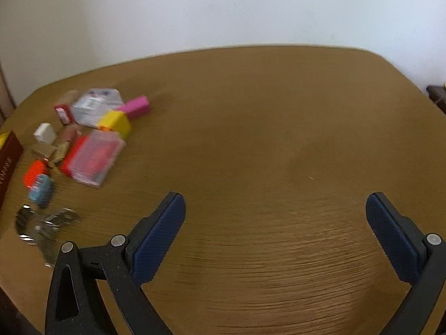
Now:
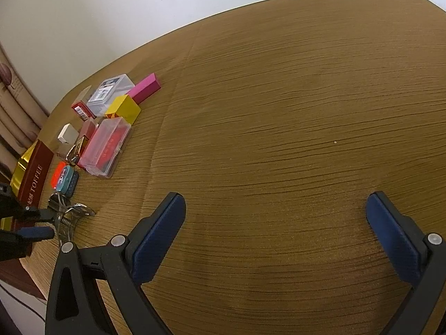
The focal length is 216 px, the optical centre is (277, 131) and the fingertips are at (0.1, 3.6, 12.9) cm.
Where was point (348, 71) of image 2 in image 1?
[326, 113]
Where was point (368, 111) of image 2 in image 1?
[346, 146]
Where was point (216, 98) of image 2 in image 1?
[210, 125]
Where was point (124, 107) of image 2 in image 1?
[119, 123]
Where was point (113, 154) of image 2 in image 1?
[105, 166]
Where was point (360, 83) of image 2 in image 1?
[338, 123]
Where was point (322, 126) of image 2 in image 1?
[308, 155]
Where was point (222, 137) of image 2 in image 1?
[218, 161]
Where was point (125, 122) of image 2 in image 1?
[118, 138]
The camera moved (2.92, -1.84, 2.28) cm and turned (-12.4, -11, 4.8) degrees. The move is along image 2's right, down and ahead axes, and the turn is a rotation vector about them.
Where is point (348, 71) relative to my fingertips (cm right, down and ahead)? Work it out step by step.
Same point in image 1: (326, 113)
Lens distortion: too large to triangulate
Depth by eye ≈ 18.8 cm
Right of the camera ≈ 6.6 cm
Down from the camera ≈ -5.5 cm
From the fingertips = (right, down, depth) − fingertips = (6.6, -5.5, 18.8) − (0.1, 3.6, 12.9) = (6.5, -9.1, 5.9) cm
Between the fingers? no
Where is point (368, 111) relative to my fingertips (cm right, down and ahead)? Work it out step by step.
Same point in image 1: (346, 146)
Lens distortion: too large to triangulate
Depth by eye ≈ 15.4 cm
Right of the camera ≈ 7.0 cm
Down from the camera ≈ -1.5 cm
From the fingertips = (right, down, depth) − fingertips = (7.0, -1.5, 15.4) − (0.1, 3.6, 12.9) = (6.9, -5.1, 2.5) cm
Between the fingers? no
